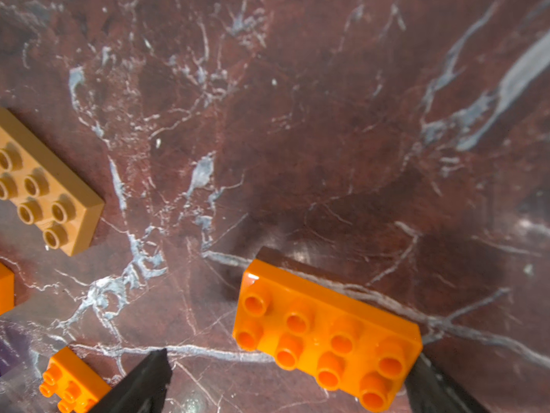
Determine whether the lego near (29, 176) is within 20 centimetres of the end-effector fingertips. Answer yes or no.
Yes.
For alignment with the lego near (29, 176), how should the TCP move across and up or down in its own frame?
11.0 centimetres to the left, then 5.2 centimetres up.
